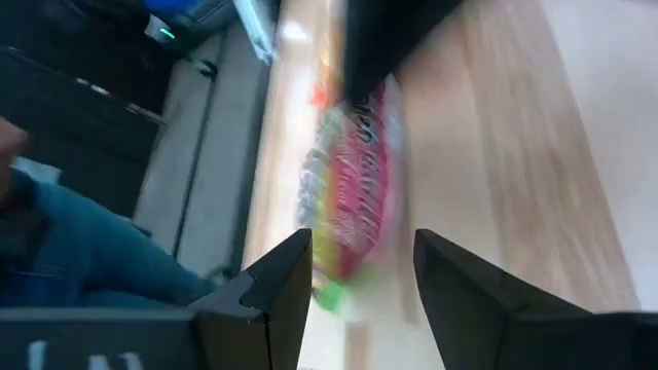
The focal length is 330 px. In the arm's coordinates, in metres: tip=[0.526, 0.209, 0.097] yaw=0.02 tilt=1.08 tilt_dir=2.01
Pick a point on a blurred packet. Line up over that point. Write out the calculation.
Blurred packet: pixel (354, 195)
Where the gripper would land: (455, 297)
Gap right in the picture ≈ -0.009 m
Gap up in the picture ≈ 0.026 m
Picture right, in the arm's axes = (cos(yaw), sin(yaw)) = (cos(0.02), sin(0.02)) = (1.000, 0.020)
Picture up, in the arm's axes = (-sin(yaw), cos(yaw)) = (-0.020, 1.000)
Move = gap right × picture right + gap up × picture up = -0.009 × (1.000, 0.020) + 0.026 × (-0.020, 1.000) = (-0.010, 0.026) m
Target = tip + move = (0.526, 0.209) + (-0.010, 0.026) = (0.516, 0.235) m
Distance to move = √((-0.010)² + 0.026²) = 0.028 m
Lined up before the move (within 0.02 m)? 0.028 ≥ 0.02, so no
